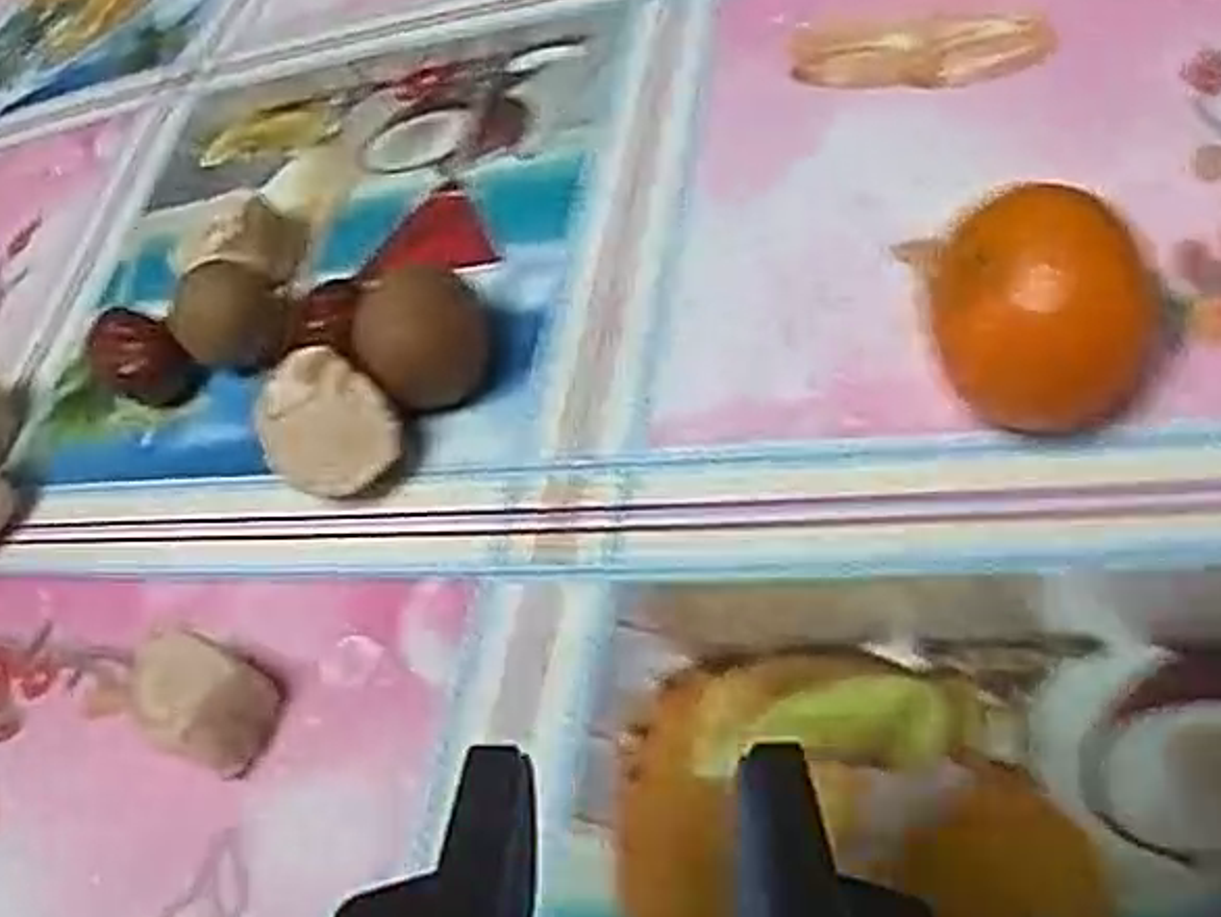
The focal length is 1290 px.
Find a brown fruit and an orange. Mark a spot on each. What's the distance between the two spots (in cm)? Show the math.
Brown fruit: at (424, 340), depth: about 21.2 cm
Orange: at (1049, 311), depth: about 16.4 cm
Offset across the image: about 9.0 cm
Depth offset = 21.2 - 16.4 = 4.8 cm
Total distance = sqrt(offset across the image^2 + depth offset^2) = sqrt(9.0^2 + 4.8^2) = 10.2 cm
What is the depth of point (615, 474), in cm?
20.3
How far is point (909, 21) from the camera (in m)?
0.249
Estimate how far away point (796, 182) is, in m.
0.230
